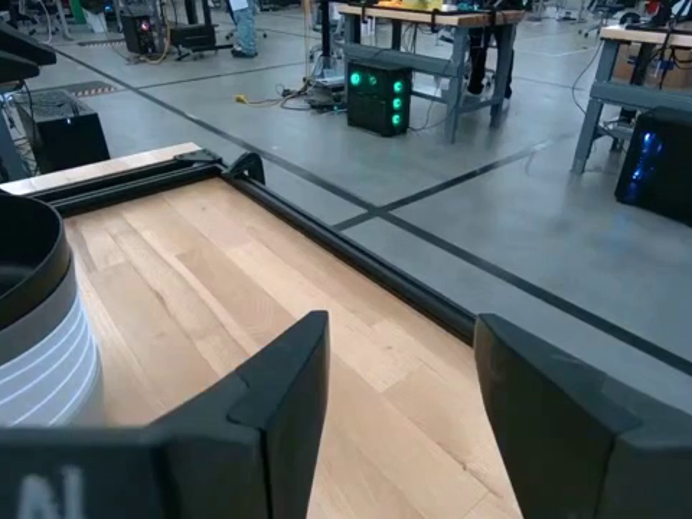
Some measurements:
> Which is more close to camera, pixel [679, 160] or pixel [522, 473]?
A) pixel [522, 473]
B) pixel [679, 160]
A
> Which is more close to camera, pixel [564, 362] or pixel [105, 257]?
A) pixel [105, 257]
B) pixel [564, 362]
B
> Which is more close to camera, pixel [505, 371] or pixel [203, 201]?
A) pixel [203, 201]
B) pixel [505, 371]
B
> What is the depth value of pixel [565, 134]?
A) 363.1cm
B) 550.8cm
A
